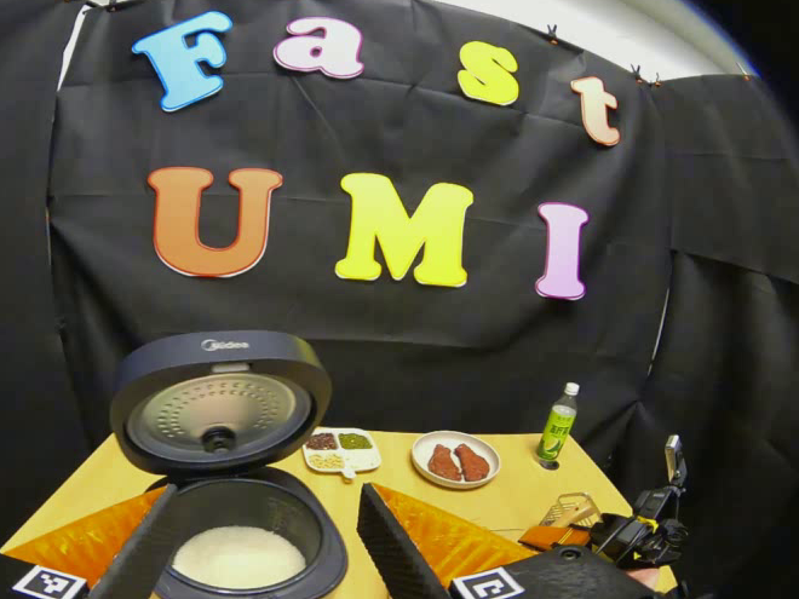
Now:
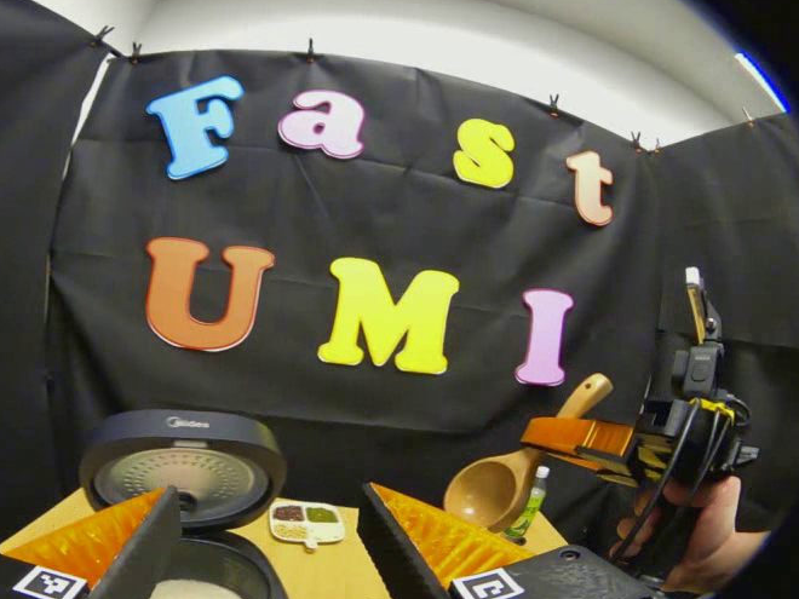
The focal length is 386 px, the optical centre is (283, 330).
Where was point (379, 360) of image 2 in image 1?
[398, 273]
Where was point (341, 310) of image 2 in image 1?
[356, 225]
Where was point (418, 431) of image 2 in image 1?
[443, 348]
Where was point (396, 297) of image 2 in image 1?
[410, 210]
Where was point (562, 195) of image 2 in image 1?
[569, 114]
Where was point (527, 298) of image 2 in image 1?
[542, 211]
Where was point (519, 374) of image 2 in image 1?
[540, 287]
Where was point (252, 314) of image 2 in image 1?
[264, 234]
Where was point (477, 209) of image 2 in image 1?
[486, 125]
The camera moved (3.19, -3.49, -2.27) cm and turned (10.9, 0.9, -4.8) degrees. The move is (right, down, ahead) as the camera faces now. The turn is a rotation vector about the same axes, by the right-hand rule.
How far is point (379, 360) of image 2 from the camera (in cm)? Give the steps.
In image 1: (398, 273)
Lens distortion: too large to triangulate
Depth ≈ 90.5 cm
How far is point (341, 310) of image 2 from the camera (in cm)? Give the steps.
In image 1: (356, 225)
Lens distortion: too large to triangulate
Depth ≈ 90.0 cm
